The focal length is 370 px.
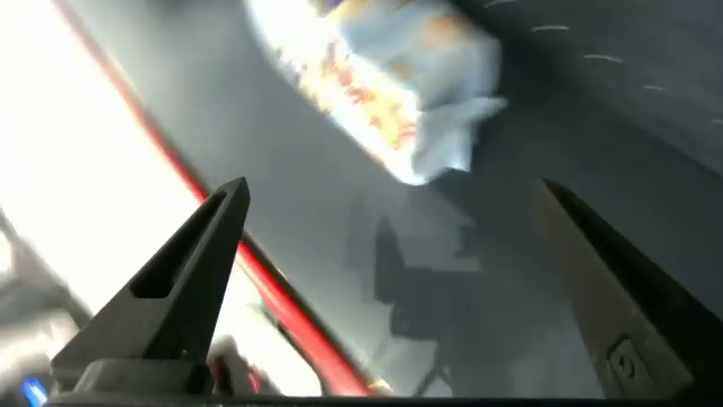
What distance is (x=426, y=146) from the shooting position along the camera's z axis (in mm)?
261

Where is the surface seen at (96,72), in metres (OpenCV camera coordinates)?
(-0.295, -0.144, 0.408)

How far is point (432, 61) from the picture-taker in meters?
0.231

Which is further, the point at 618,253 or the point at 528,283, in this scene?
the point at 528,283

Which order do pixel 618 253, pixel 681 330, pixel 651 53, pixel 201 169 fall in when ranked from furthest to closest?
pixel 201 169 > pixel 651 53 > pixel 618 253 > pixel 681 330

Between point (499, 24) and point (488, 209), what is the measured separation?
177 mm

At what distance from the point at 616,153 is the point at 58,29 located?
2.015ft

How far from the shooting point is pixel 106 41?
425mm

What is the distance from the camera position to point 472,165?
1.030 ft

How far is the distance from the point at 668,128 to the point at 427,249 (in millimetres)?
213

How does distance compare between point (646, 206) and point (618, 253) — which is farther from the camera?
point (646, 206)

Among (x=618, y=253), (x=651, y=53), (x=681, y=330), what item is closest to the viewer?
(x=681, y=330)

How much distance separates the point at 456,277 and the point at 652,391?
0.213 meters

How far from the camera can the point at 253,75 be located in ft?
1.243

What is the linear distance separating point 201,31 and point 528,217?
0.391 meters

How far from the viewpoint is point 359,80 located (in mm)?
256

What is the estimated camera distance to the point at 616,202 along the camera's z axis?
0.289m

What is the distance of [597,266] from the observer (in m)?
0.088

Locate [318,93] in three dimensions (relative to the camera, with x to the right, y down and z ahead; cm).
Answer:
(-3.9, -9.7, 33.0)

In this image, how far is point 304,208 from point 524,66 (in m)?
0.242

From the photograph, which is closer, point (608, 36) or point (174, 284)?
point (174, 284)

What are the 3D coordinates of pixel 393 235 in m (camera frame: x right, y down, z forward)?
(0.025, 0.027, 0.298)

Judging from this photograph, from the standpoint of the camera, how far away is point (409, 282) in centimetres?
28.4
